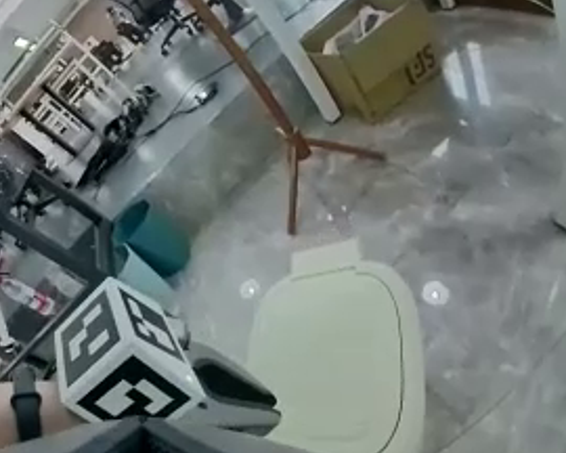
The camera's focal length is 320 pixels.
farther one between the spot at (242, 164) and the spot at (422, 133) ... spot at (242, 164)
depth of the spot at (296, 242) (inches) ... 44.1
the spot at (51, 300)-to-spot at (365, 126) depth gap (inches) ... 15.0
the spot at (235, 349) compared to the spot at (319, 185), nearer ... spot at (235, 349)
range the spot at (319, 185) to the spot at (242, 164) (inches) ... 15.5
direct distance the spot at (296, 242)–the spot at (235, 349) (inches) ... 16.1
